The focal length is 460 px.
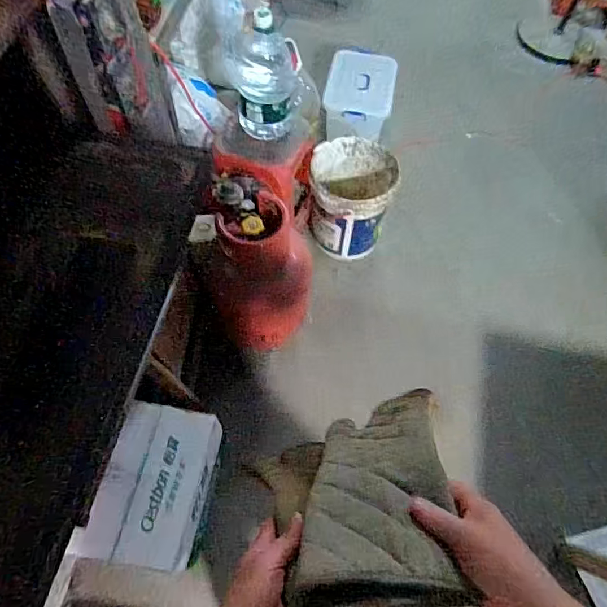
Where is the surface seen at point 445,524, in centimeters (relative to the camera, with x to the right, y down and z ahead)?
(13.5, 21.0, 42.3)

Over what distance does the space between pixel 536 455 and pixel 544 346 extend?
43.3cm

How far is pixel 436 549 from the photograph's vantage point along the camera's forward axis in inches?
16.15

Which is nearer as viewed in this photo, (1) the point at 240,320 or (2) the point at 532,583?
(2) the point at 532,583

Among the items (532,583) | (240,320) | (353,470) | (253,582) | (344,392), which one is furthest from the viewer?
(344,392)

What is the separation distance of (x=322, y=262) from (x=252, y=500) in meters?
0.94

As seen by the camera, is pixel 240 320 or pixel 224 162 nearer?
pixel 240 320

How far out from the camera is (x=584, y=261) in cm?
210.1

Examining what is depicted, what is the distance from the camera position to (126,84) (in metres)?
1.05

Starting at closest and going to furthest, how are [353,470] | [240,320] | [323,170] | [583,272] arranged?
[353,470], [240,320], [323,170], [583,272]

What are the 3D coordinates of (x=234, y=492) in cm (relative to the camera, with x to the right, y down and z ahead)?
(-21.7, 59.5, 143.1)

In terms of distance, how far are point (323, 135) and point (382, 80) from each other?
1.140ft

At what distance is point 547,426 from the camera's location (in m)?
1.73

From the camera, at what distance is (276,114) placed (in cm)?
147.9

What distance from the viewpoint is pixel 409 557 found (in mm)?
403

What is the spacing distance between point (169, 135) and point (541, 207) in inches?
69.63

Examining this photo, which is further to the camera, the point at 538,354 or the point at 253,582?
the point at 538,354

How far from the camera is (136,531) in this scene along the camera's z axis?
3.512 feet

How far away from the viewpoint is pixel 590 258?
2089mm

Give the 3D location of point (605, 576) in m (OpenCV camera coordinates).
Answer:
(0.928, 0.837, 1.347)

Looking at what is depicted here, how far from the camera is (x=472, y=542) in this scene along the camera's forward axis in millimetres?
408

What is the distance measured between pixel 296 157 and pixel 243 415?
872 millimetres

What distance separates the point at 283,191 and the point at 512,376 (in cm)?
120.8
